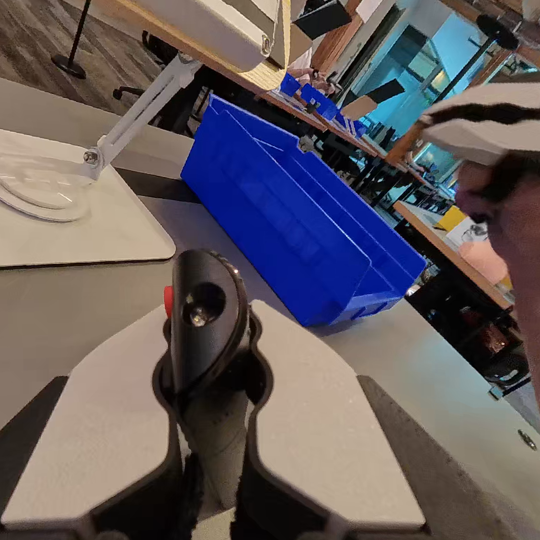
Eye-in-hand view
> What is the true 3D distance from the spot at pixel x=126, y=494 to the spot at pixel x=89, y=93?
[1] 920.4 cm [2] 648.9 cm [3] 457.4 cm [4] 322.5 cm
4
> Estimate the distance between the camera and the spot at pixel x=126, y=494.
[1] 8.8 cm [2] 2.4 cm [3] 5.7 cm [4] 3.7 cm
3
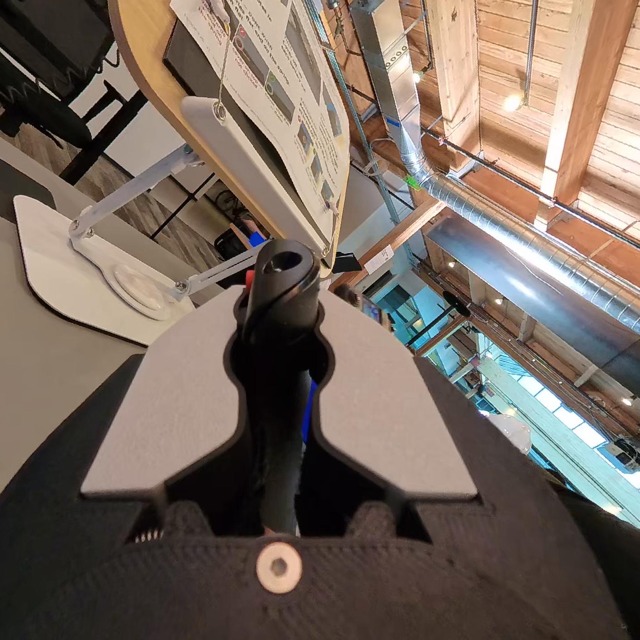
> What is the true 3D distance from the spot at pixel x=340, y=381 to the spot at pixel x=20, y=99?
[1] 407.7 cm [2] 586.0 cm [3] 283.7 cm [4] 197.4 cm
4
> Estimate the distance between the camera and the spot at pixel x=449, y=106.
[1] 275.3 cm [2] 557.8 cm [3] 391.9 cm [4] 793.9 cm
3
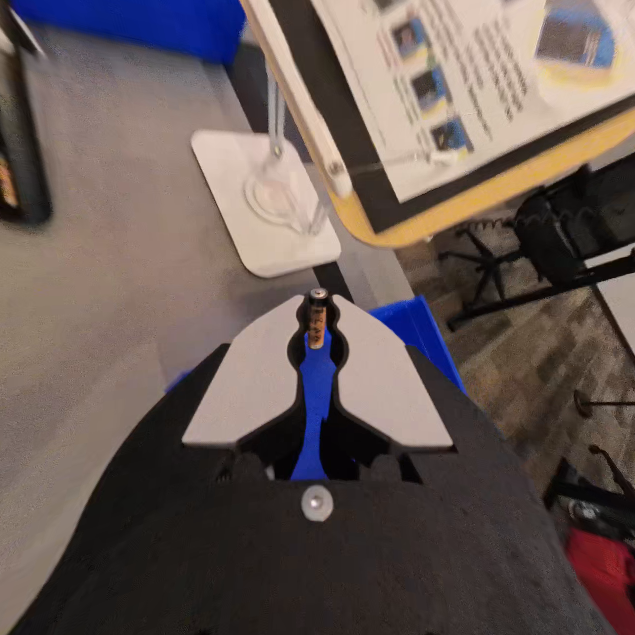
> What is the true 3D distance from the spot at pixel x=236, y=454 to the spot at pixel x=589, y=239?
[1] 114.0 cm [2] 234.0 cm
2
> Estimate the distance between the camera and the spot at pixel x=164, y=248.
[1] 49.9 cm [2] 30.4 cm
2
